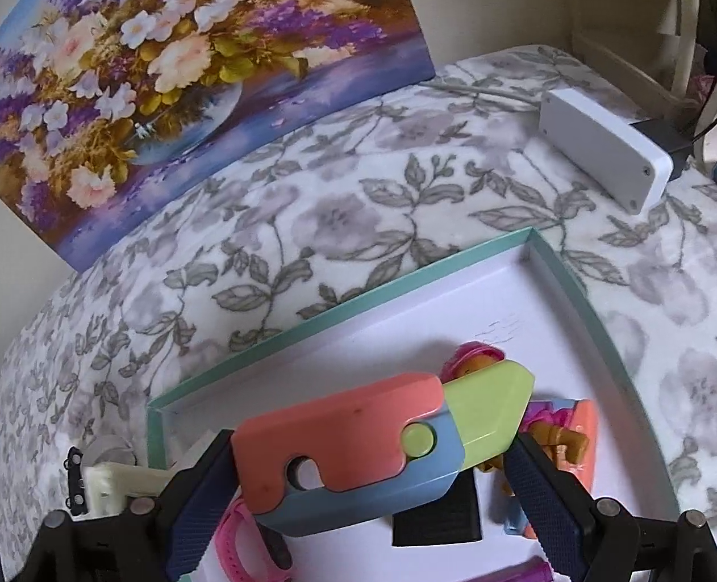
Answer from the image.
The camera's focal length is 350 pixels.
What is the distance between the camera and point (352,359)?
Depth: 8.2 in.
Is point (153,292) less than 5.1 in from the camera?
No.
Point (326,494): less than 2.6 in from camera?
No.
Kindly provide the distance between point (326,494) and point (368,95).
~15.1 in
